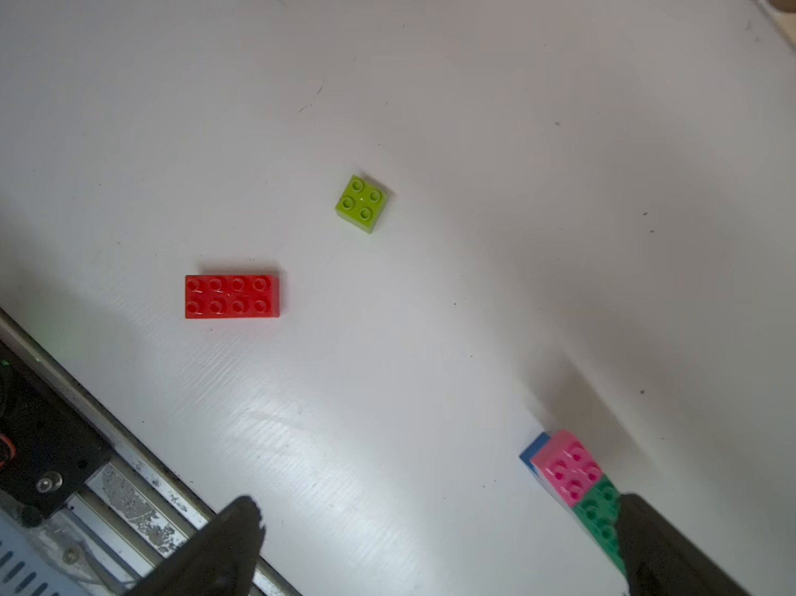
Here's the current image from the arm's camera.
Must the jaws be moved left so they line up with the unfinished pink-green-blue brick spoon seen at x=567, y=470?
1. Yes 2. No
2. No
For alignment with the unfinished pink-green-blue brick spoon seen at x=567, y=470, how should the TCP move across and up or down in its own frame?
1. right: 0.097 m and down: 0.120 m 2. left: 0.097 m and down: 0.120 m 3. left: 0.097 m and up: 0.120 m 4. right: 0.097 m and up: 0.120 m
1. right: 0.097 m and down: 0.120 m
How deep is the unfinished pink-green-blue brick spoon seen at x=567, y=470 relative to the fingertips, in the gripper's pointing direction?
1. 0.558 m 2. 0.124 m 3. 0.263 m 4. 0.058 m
2. 0.124 m
